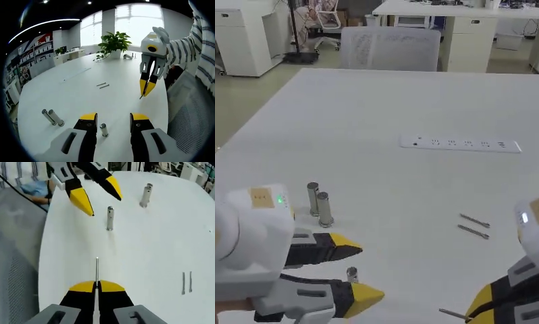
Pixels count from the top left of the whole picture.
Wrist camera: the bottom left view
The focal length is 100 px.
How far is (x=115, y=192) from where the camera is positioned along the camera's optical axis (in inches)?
6.50

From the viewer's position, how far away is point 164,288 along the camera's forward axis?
0.173m

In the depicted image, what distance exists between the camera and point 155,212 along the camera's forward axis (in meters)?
0.289

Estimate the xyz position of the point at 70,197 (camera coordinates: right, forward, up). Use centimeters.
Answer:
(-5.3, 13.2, 6.6)

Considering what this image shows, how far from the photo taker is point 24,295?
0.481 feet

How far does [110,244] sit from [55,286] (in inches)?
5.73

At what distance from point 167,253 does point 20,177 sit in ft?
1.321

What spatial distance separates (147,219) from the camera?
270mm

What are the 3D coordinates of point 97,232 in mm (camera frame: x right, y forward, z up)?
(-23, 240, 24)

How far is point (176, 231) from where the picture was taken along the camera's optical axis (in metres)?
0.251

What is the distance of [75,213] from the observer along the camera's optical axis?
0.276 metres

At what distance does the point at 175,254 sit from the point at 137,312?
0.718ft

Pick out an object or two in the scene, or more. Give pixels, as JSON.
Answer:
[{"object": "thin cotter pin", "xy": [97, 268]}]

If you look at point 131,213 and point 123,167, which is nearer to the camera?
point 131,213

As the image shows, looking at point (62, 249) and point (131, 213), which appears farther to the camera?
point (131, 213)

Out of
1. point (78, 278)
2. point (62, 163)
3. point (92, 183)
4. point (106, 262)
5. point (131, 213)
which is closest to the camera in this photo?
point (62, 163)

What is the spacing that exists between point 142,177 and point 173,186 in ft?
0.628

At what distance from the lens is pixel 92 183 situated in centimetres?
37.5
